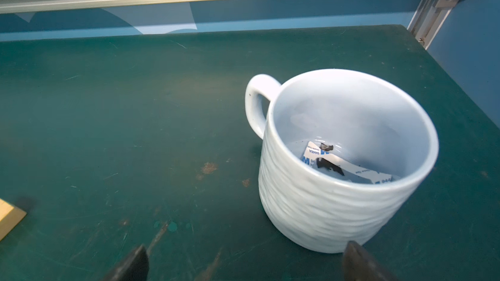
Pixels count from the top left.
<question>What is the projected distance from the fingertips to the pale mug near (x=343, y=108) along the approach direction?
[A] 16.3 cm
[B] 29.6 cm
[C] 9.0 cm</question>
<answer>[C]</answer>
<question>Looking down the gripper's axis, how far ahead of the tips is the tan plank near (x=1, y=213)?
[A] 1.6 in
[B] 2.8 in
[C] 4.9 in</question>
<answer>[B]</answer>
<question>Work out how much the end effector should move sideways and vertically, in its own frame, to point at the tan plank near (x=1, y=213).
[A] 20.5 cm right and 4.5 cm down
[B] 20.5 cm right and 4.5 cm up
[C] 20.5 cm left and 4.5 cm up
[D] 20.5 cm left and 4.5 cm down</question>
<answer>[D]</answer>
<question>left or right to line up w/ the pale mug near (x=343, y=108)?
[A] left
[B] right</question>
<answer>[B]</answer>
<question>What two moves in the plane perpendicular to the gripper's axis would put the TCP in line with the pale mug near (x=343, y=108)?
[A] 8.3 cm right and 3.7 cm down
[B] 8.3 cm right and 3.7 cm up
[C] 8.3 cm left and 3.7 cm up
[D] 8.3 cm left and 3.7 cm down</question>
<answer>[B]</answer>
